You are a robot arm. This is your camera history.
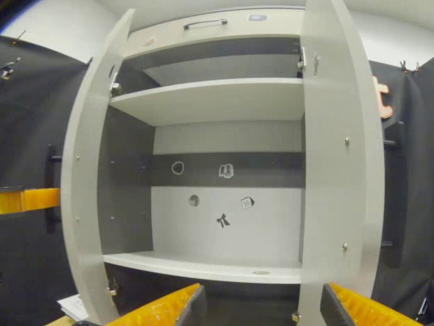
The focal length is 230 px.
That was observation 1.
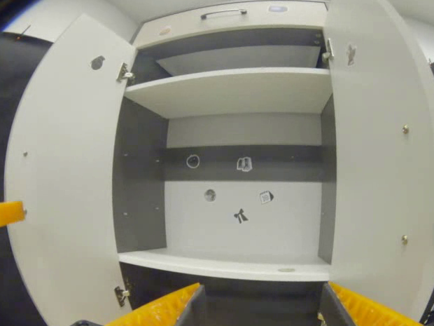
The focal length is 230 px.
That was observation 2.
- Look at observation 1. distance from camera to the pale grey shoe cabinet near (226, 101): 55 centimeters.
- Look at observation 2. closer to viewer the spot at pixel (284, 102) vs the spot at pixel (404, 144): The spot at pixel (404, 144).
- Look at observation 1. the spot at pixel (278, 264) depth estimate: 52 centimeters.
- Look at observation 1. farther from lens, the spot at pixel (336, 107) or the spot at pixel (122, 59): The spot at pixel (122, 59).
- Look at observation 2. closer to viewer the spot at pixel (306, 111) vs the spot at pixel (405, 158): The spot at pixel (405, 158).
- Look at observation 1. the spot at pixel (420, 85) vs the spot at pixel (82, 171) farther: The spot at pixel (420, 85).
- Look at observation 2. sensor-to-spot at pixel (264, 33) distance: 46 centimeters.
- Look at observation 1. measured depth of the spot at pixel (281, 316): 50 centimeters.
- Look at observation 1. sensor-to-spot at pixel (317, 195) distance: 28 centimeters.
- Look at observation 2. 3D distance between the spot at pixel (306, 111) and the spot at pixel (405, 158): 52 centimeters.
